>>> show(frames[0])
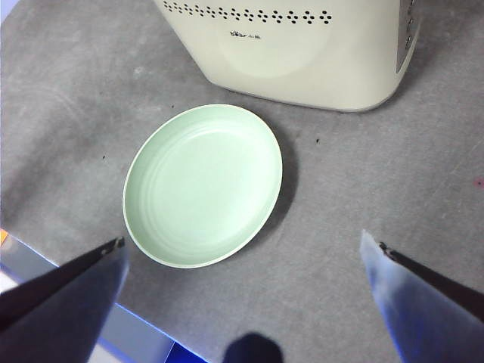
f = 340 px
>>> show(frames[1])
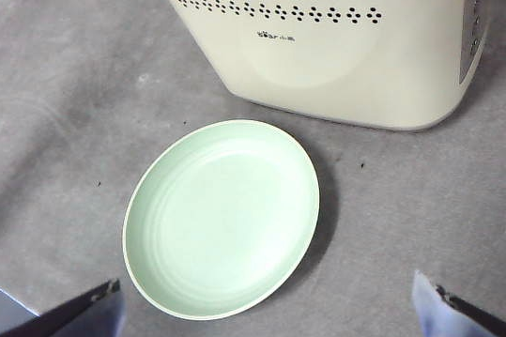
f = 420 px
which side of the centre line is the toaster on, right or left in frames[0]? right
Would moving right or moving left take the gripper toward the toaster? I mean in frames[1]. right
